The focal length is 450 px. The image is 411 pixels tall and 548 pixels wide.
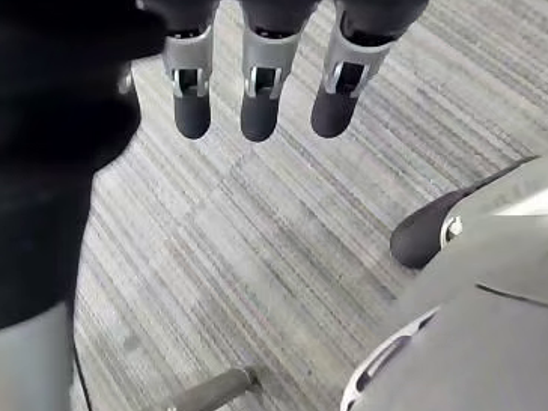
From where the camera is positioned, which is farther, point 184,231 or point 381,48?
point 184,231

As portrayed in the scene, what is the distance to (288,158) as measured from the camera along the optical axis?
654 mm

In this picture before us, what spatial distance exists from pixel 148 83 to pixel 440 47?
42.6 cm

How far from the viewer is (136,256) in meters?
0.695

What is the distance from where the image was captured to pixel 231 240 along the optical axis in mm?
658

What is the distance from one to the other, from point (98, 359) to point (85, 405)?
0.077 metres

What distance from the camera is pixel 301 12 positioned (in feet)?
0.400

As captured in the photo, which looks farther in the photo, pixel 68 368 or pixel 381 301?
pixel 381 301

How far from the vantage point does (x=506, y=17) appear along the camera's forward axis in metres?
0.613

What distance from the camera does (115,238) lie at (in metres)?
0.711

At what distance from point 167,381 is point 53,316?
0.636 meters

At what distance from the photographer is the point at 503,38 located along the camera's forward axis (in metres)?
0.610

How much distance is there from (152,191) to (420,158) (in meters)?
0.383

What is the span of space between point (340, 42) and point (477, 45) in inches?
21.57

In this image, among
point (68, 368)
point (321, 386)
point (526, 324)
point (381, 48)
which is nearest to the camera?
point (68, 368)

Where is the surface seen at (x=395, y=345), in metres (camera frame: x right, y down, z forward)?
(0.042, 0.049, 0.171)

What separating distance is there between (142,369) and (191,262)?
180mm

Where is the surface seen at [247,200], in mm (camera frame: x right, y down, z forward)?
(-39, -7, 661)

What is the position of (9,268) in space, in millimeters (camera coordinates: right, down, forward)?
(-37, 9, 58)

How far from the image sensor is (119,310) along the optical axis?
686mm

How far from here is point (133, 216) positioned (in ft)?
2.326

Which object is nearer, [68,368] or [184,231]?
[68,368]

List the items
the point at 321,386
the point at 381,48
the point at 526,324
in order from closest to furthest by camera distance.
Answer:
the point at 526,324 → the point at 381,48 → the point at 321,386
